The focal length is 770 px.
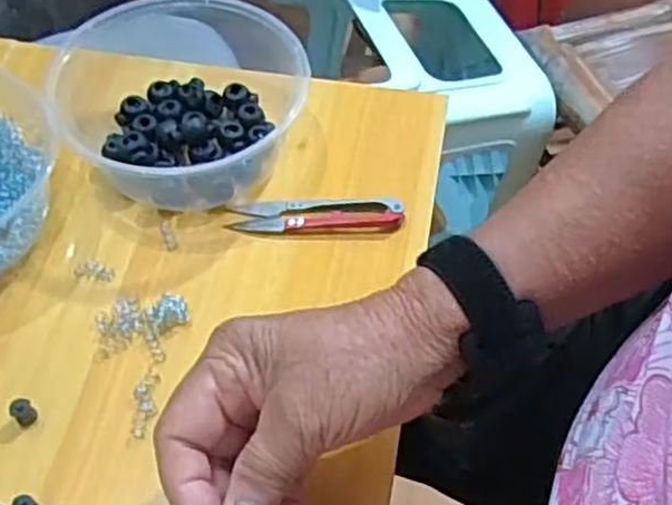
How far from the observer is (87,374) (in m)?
0.401

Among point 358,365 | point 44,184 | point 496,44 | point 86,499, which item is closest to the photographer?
point 358,365

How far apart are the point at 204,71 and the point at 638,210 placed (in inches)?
12.26

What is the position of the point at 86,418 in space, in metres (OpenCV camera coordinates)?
(-0.125, 0.084, 0.386)

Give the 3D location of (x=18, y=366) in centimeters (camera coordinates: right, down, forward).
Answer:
(-16.4, 6.0, 40.5)

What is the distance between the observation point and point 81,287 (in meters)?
0.432

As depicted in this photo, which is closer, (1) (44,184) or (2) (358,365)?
(2) (358,365)

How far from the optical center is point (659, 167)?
0.985 ft

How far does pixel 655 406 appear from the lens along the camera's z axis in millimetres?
260

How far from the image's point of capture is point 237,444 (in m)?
0.320

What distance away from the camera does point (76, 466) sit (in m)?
0.370

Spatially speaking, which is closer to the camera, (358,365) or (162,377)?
(358,365)

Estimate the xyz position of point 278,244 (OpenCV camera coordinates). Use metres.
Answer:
(-0.033, -0.003, 0.449)

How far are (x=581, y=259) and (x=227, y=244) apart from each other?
0.215m

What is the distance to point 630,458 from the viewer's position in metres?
0.260

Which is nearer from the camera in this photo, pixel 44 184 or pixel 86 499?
pixel 86 499

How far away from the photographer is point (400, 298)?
1.001 ft

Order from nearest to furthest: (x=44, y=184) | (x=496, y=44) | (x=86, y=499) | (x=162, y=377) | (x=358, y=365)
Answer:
(x=358, y=365)
(x=86, y=499)
(x=162, y=377)
(x=44, y=184)
(x=496, y=44)

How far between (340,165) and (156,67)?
13.7 cm

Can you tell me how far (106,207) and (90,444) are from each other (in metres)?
0.147

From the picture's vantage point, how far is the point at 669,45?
99.0cm

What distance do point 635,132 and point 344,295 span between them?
0.601ft

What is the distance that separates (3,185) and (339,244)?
0.190 meters
